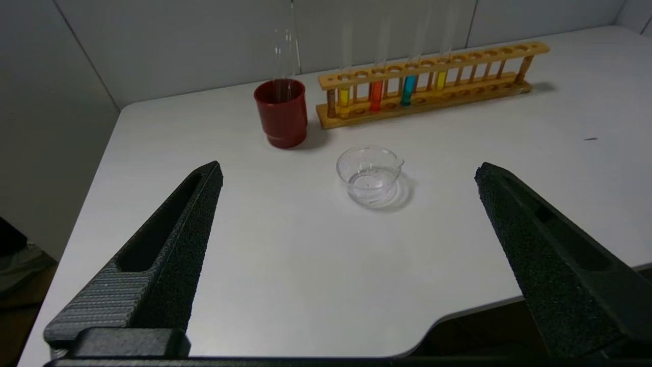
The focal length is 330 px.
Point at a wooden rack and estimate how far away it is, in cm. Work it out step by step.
Pixel: (485, 87)
Edges: (327, 101), (528, 66)
Size in pixels = sqrt((528 - 327)^2 + (101 - 66)^2) = 204 px
Physical size ≈ 36.7 cm
Distance = focal length * physical size / size in pixels = 330 * 36.7 / 204 = 59.4 cm
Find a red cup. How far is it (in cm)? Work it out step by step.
Pixel: (283, 116)
Edges: (278, 79), (283, 148)
Size in pixels = sqrt((283 - 278)^2 + (148 - 79)^2) = 69 px
Physical size ≈ 11.2 cm
Distance = focal length * physical size / size in pixels = 330 * 11.2 / 69 = 53.6 cm
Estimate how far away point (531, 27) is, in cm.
75.5
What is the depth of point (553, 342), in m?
0.08
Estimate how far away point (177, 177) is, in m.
0.52
